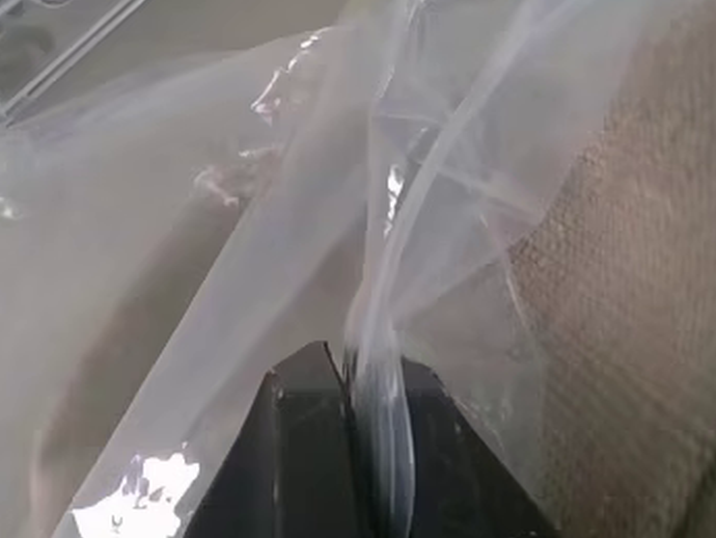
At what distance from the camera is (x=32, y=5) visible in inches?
14.62

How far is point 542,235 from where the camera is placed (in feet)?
0.357

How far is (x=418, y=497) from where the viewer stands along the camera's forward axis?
0.068m

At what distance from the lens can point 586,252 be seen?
105mm

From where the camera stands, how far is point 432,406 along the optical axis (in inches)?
3.08

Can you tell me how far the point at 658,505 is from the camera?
0.083 metres

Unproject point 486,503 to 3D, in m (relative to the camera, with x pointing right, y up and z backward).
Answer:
(0.011, -0.020, -0.069)

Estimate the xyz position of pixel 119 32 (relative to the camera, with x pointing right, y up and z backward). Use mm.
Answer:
(-121, 120, -411)

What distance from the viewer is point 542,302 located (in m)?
0.102

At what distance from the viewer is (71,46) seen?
39.3cm

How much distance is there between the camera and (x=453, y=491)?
0.070m
